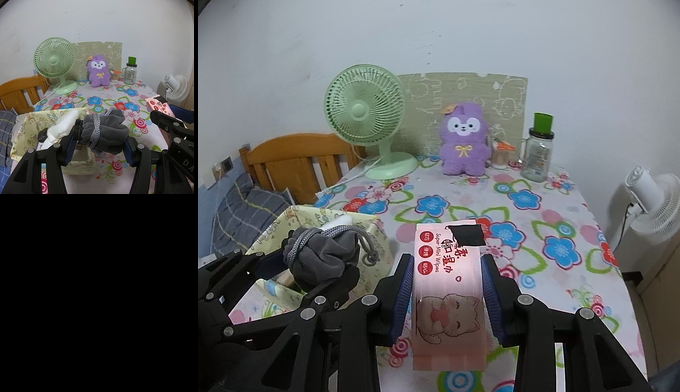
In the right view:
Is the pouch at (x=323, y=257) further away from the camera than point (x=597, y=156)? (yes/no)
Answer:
no
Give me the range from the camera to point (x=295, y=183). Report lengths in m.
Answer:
approx. 0.863 m
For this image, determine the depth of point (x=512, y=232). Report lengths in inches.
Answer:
approx. 14.7 in
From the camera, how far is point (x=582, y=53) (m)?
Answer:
approx. 0.414 m
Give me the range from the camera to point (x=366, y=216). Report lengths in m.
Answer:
approx. 0.279 m
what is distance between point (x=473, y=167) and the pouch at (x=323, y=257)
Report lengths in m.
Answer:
approx. 0.485 m
